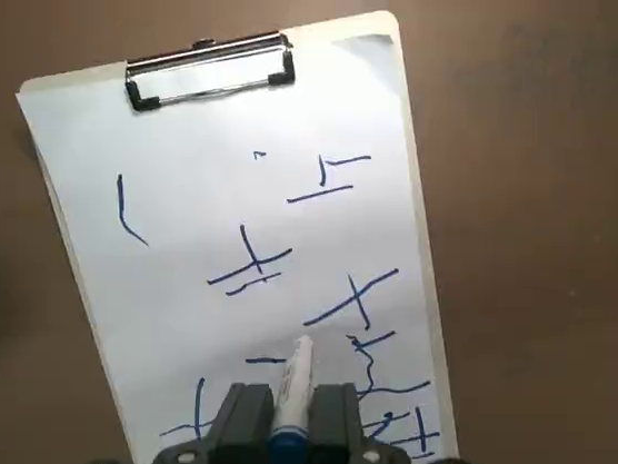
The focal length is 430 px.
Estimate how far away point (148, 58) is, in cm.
24.4
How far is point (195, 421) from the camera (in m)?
0.290
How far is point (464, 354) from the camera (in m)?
0.289
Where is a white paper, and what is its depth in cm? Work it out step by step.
Position in the image: (208, 167)
Edge pixels: (84, 300), (418, 248)
Size in pixels = √((418 − 84)² + (300 − 248)²) = 338 px
Real size ≈ 21.4 cm
Depth = focal length × real size ÷ size in pixels = 430 × 21.4 ÷ 338 = 27.2 cm
